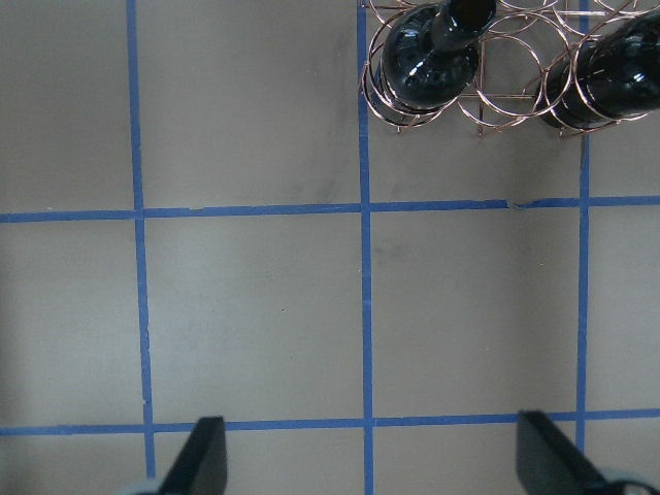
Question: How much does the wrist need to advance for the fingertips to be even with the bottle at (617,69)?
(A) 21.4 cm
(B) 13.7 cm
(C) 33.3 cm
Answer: A

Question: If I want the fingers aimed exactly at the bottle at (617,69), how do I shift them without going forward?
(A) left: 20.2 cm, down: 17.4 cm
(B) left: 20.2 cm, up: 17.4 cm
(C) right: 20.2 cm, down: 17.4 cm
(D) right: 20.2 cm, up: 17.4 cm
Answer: D

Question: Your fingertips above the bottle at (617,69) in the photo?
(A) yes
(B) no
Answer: B

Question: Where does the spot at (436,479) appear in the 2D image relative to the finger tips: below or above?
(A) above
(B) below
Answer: B

